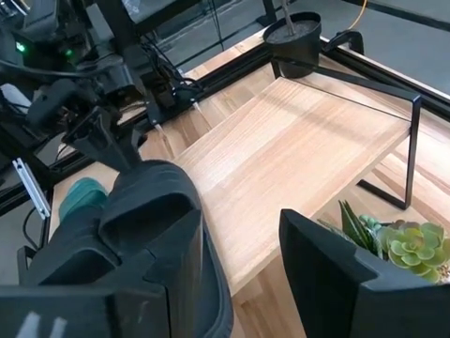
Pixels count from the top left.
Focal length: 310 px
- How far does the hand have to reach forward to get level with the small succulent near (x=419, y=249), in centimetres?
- 14.9 cm forward.
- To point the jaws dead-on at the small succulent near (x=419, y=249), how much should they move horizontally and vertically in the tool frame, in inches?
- To line the gripper up with the small succulent near (x=419, y=249) in its own frame, it should move 7.3 in right and 4.6 in down.
